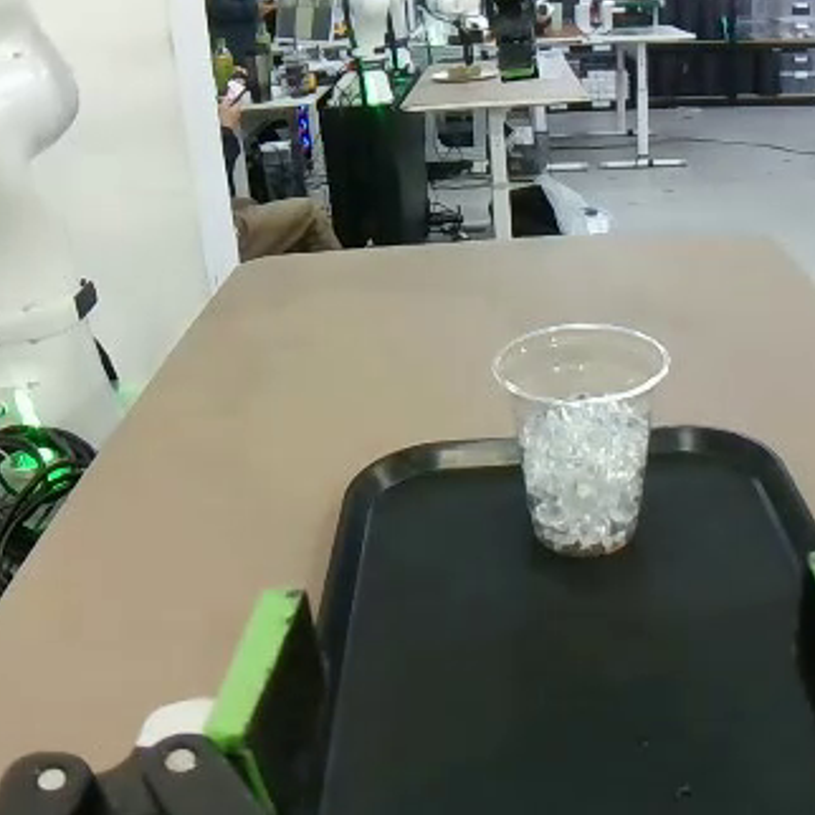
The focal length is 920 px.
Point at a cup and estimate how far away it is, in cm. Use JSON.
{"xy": [578, 378], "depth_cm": 47.9}
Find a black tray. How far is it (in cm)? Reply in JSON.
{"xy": [550, 717], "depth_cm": 36.8}
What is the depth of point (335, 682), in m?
0.396
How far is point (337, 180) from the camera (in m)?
3.127
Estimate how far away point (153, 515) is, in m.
0.543
